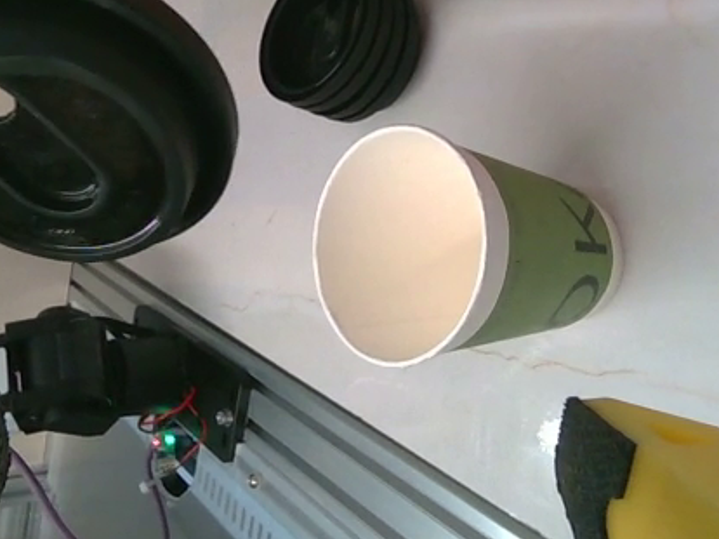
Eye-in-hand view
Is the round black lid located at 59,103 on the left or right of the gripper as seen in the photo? Left
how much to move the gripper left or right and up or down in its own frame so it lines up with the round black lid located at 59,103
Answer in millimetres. 48mm to the left / 21mm up
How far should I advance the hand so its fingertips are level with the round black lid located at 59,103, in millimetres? 70mm
